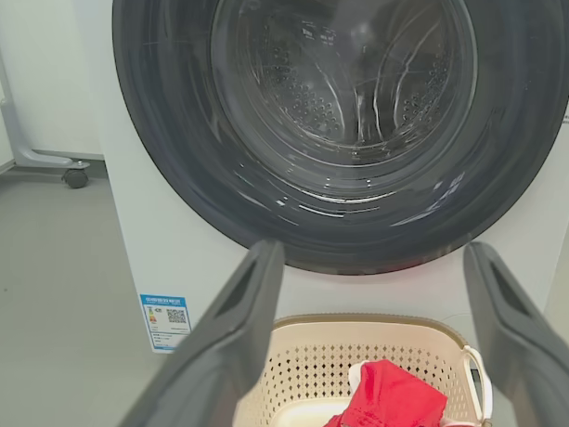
[INFO] camera depth of the point at (61, 213) (m): 1.087
[INFO] the point at (334, 174) or the point at (439, 54) farther away: point at (334, 174)
[INFO] the point at (401, 244) z distance from camera (m): 0.522
